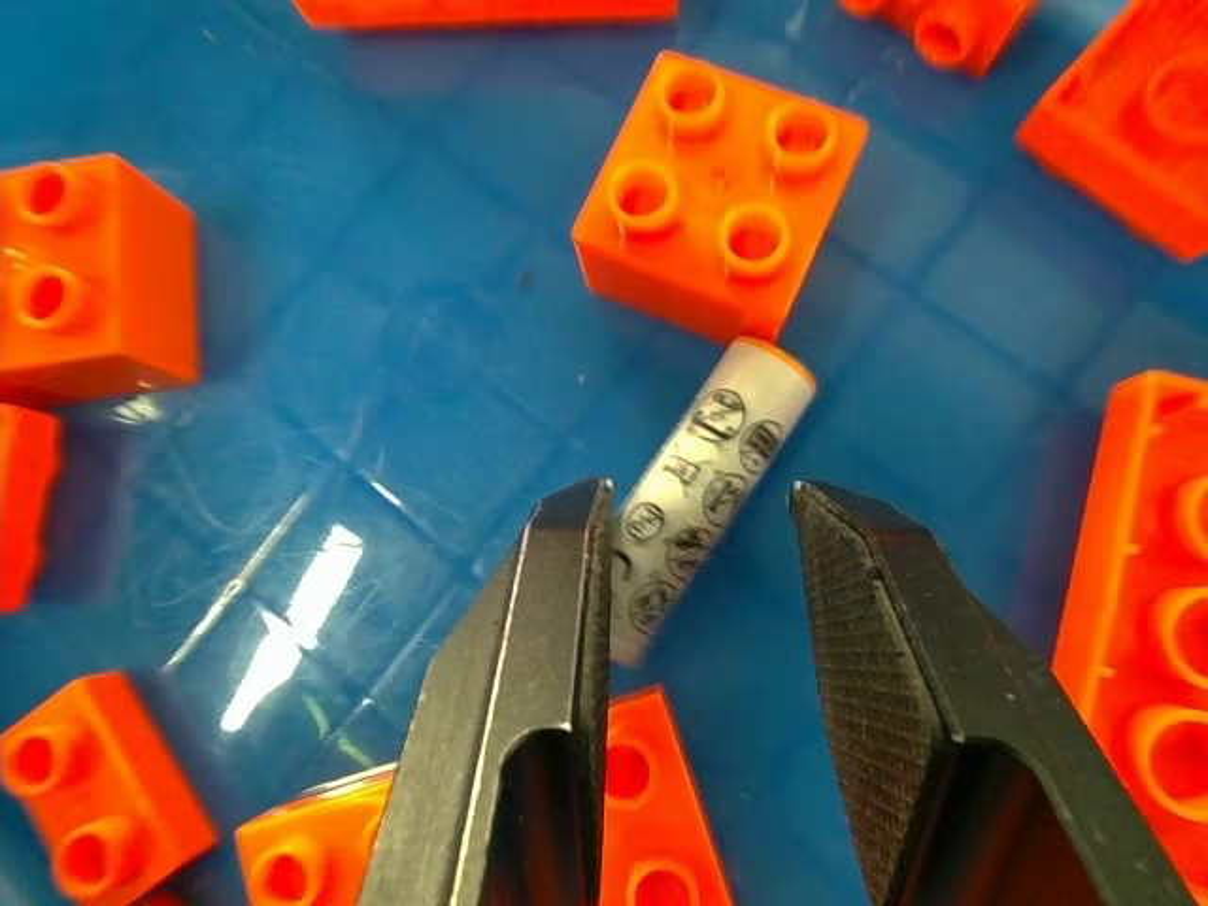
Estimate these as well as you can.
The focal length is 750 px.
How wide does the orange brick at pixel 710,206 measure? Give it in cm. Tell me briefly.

Looks like 3.3cm.

